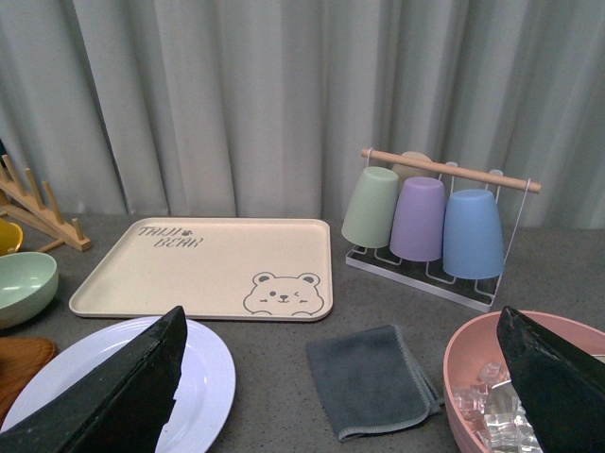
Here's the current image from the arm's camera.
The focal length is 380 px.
Relative to the gripper's current aim, how far over and up or down is the plate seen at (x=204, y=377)? Give it in centimetres.
11.7 left, 27.8 down
Given the gripper's current pointing direction, how far ahead of the fingertips is the plate? Give it in centimetres. Digits only.
20.2
